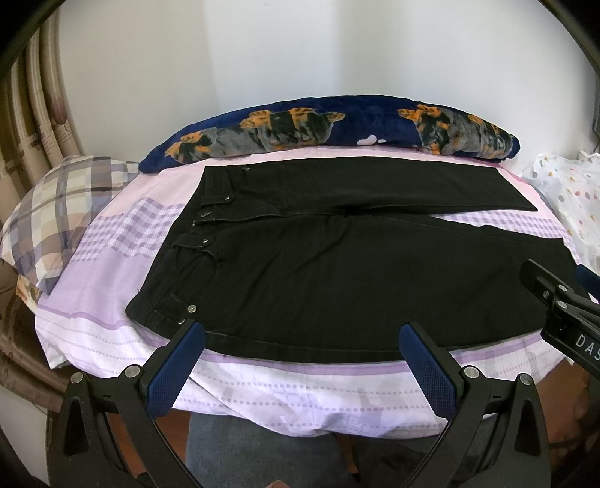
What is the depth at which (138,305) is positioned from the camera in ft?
0.725

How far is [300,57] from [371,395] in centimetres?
70.6

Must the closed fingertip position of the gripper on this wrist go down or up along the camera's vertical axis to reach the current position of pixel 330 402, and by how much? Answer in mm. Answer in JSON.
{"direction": "down", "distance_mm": 87}

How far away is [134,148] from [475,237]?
101.2 centimetres

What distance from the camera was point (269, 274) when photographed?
0.257 m

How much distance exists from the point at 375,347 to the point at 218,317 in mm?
156

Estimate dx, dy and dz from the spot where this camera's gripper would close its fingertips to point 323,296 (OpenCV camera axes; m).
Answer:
(0.023, 0.009, 0.104)

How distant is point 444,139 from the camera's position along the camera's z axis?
45.3 cm

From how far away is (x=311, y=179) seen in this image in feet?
1.257

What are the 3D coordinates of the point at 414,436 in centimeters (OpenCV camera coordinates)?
(10.1, 16.3, 14.0)

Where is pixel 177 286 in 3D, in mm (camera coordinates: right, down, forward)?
(-145, 38, 242)

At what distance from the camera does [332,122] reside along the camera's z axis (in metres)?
0.459

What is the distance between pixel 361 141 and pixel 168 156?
19.31 inches

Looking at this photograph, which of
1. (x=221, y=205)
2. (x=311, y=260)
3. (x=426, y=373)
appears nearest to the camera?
(x=426, y=373)

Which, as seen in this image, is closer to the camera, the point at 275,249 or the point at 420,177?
the point at 275,249

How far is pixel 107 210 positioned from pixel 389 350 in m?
0.638

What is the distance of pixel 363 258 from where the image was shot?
0.874 feet

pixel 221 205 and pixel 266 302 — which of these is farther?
pixel 221 205

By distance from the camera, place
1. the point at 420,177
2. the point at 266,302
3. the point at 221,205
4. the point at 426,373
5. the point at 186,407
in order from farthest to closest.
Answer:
the point at 420,177
the point at 221,205
the point at 266,302
the point at 186,407
the point at 426,373

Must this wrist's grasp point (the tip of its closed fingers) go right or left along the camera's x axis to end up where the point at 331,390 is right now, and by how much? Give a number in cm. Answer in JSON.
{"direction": "right", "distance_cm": 2.5}

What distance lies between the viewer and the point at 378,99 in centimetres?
44.8

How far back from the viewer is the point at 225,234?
0.957 ft

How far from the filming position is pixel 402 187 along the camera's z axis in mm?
364

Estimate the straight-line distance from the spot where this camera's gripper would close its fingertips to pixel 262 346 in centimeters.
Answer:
9.3

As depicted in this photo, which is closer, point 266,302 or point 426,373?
point 426,373

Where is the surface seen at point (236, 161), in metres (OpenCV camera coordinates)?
(-0.150, -0.214, 0.488)

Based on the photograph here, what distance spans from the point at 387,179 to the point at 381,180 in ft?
0.049
